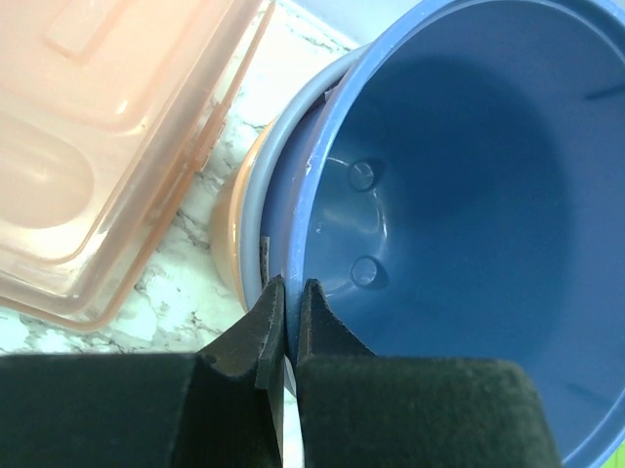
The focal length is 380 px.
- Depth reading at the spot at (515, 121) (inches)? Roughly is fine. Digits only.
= 9
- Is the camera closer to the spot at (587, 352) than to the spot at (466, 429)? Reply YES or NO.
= NO
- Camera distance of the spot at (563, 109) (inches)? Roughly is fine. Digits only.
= 9
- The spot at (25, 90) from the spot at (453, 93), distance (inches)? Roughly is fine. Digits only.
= 11
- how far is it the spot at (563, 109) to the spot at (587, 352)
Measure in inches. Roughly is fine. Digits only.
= 6
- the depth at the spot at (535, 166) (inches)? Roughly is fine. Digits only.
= 10
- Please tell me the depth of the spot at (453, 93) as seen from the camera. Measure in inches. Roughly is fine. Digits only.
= 9
